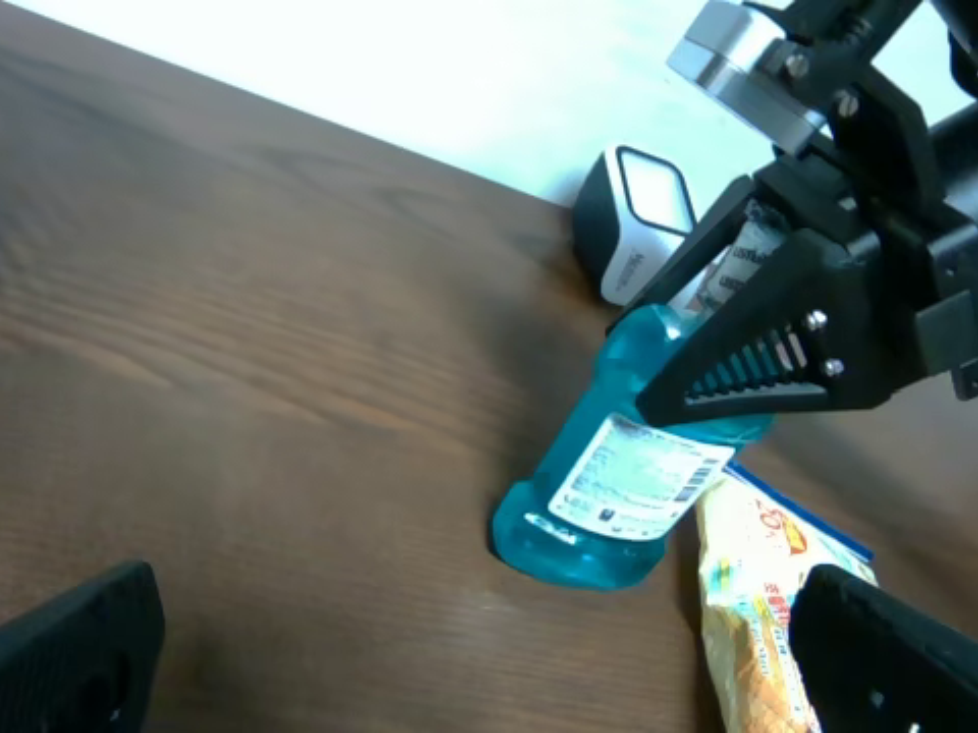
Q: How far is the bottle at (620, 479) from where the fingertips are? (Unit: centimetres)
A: Something like 17.5 centimetres.
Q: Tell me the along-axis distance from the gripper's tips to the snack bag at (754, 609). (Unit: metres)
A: 0.147 metres.
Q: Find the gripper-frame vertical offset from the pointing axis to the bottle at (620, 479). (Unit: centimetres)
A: Move the gripper 8.1 centimetres down.
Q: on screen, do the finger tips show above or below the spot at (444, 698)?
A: In the picture, the finger tips are above the spot at (444, 698).
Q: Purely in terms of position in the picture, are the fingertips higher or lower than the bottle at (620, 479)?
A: In the picture, the fingertips appear lower than the bottle at (620, 479).
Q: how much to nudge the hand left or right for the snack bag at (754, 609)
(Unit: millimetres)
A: From here, 127 millimetres right.
